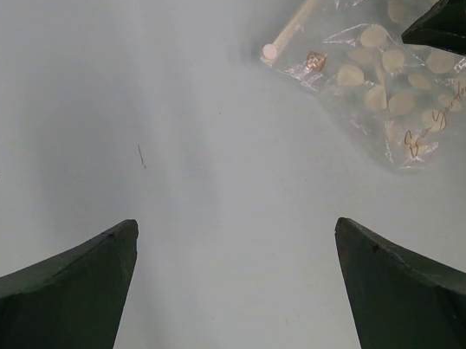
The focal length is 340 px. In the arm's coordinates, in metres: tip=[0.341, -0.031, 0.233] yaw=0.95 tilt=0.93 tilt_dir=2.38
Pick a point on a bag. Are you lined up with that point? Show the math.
Bag: at (393, 87)
Going straight down, the gripper lands at: (199, 203)
Offset right in the picture ≈ 0.236 m
Offset up in the picture ≈ 0.136 m
Picture right, in the arm's axes = (cos(yaw), sin(yaw)) = (cos(0.95), sin(0.95)) = (0.582, 0.813)
Picture up, in the arm's axes = (-sin(yaw), cos(yaw)) = (-0.813, 0.582)
Move = offset right · picture right + offset up · picture up = 0.236 · (0.582, 0.813) + 0.136 · (-0.813, 0.582) = (0.027, 0.271) m
New position = tip + move = (0.341, -0.031) + (0.027, 0.271) = (0.368, 0.240) m
Length of the move = √(0.027² + 0.271²) = 0.272 m
Lined up (within 0.02 m)? 0.272 ≥ 0.02, so no
